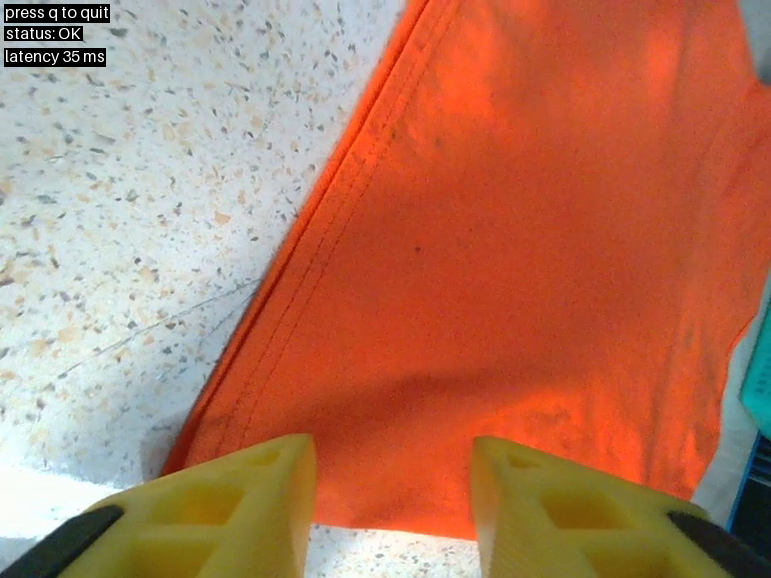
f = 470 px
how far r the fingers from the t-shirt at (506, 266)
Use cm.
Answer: about 18.1 cm
